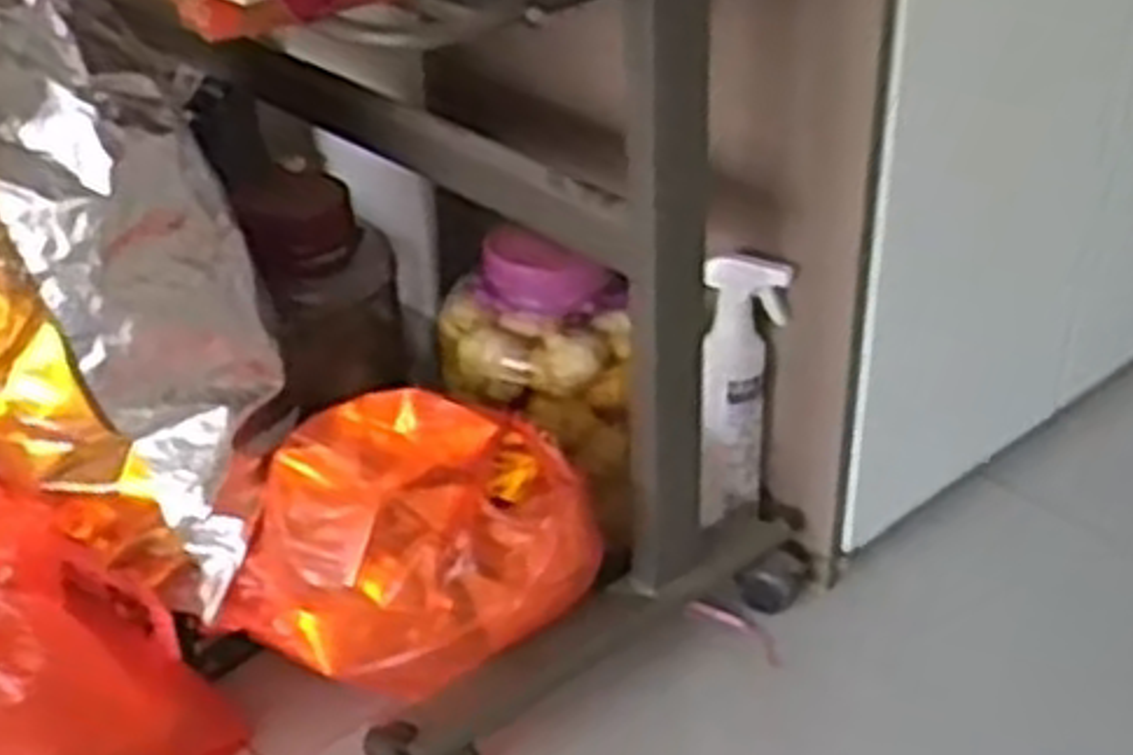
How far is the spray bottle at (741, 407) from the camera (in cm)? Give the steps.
Opposite edges: (750, 252), (743, 509)
Real size ≈ 24.0 cm
Size in the image = sqrt((750 - 743)^2 + (509 - 252)^2) = 257 px
Focal length ≈ 1460 px
Distance from the camera = focal length * real size / size in the image = 1460 * 24.0 / 257 = 136.3 cm
